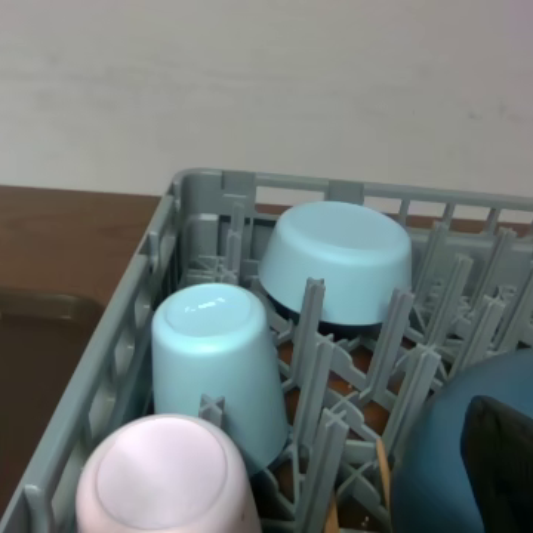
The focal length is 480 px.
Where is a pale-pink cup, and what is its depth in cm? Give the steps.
Position in the image: (165, 478)
Edge pixels: (82, 473), (245, 473)
Span in the image = 245 - 82 = 163 px
Real span: about 5.5 cm
Depth = focal length * real span / span in the image = 480 * 5.5 / 163 = 16.2 cm
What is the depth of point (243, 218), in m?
0.436
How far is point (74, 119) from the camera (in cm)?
58.2
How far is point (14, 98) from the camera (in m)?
0.574
